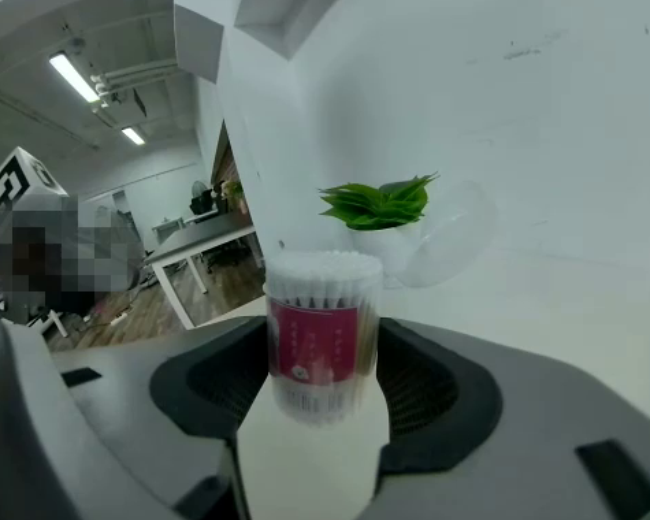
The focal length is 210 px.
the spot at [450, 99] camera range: 22.8 cm
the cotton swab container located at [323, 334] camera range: 7.7 cm
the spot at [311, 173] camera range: 62.7 cm
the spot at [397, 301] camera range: 26.9 cm
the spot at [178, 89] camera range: 241.8 cm
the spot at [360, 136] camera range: 41.5 cm
